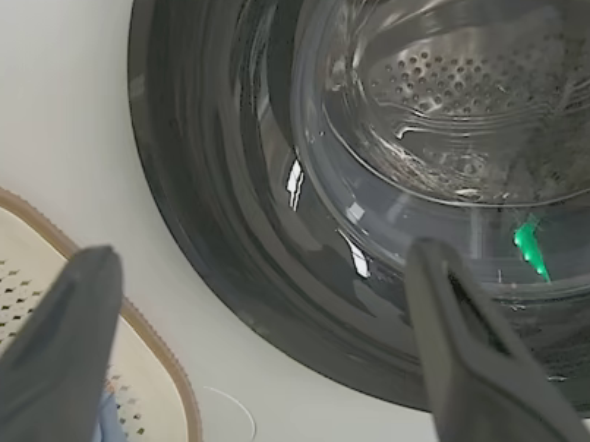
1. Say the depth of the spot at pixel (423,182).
Its depth is about 52.7 cm.
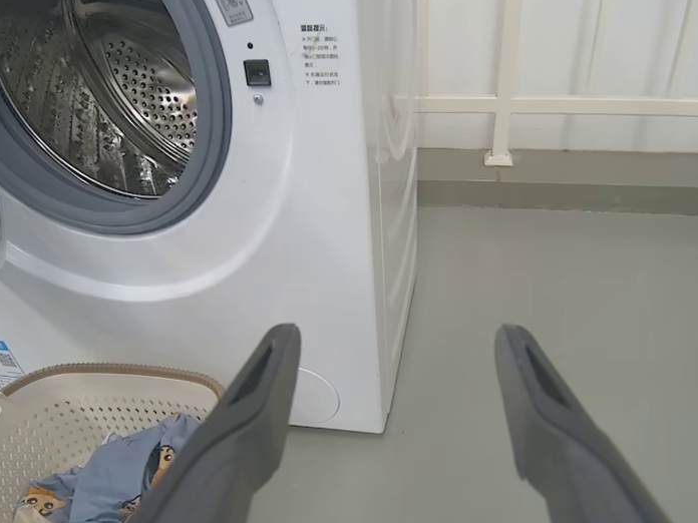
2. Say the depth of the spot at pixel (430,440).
Its depth is about 63.4 cm.
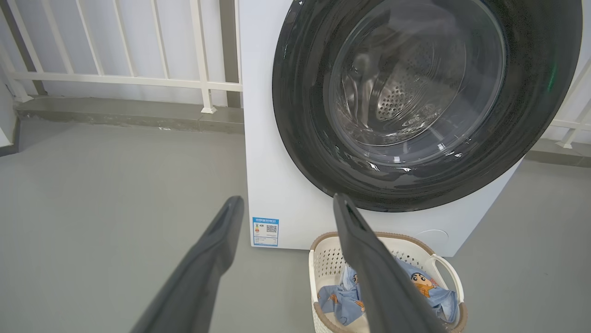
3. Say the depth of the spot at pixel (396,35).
Its depth is about 37.5 cm.
